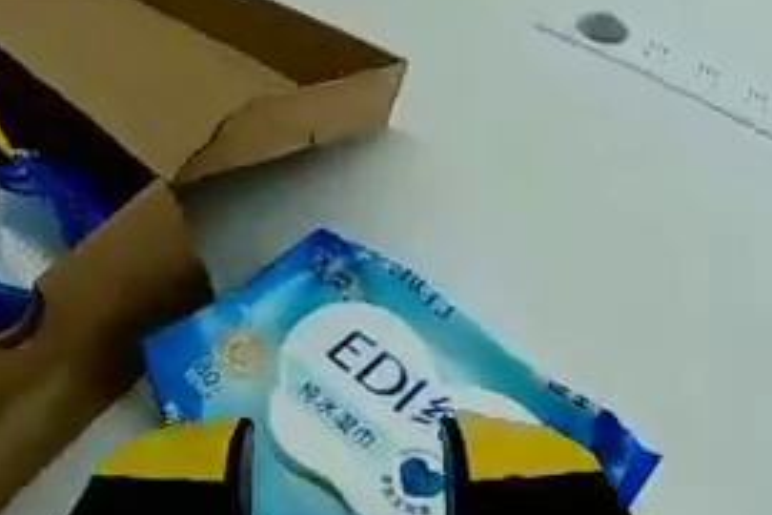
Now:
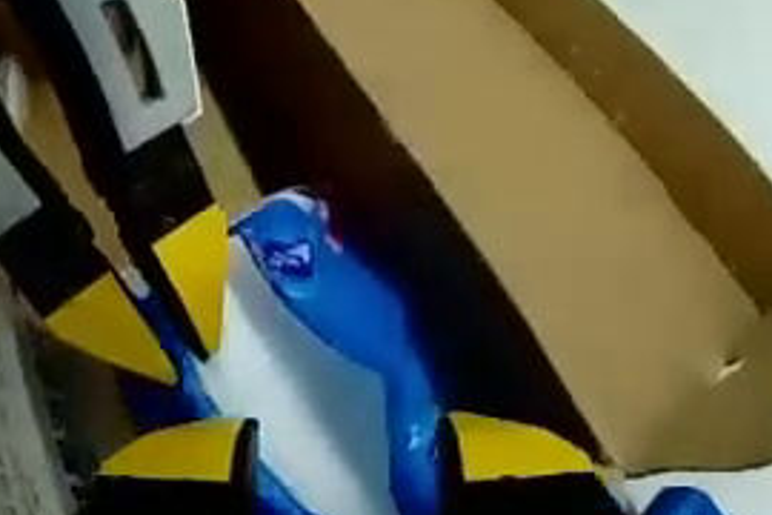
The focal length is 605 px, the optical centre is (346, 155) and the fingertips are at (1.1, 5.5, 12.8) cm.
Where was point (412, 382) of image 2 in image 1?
[85, 210]
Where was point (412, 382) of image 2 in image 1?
[85, 210]
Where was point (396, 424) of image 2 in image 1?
[79, 234]
